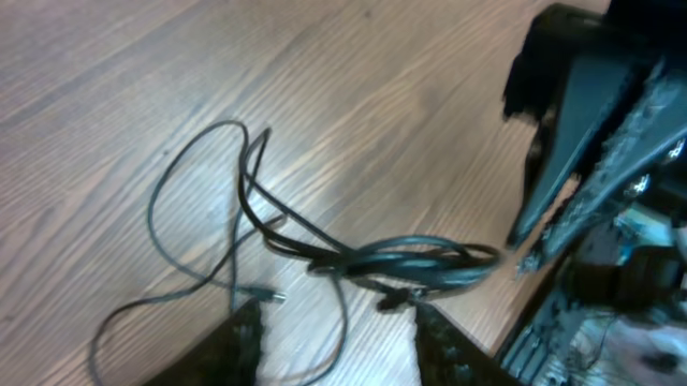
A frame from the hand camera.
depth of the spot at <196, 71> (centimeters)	40.1
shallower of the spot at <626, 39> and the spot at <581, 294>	spot at <626, 39>
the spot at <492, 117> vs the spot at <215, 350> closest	spot at <215, 350>
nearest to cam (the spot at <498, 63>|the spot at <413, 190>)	spot at <413, 190>
